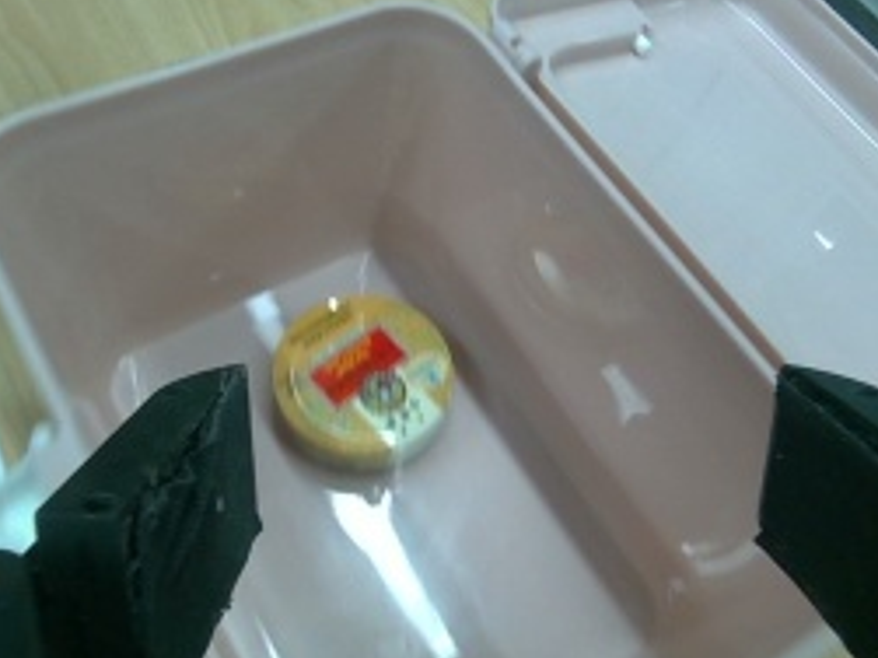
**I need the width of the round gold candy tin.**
Looks like 7.0 cm.

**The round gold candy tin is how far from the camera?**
30.1 cm or so.

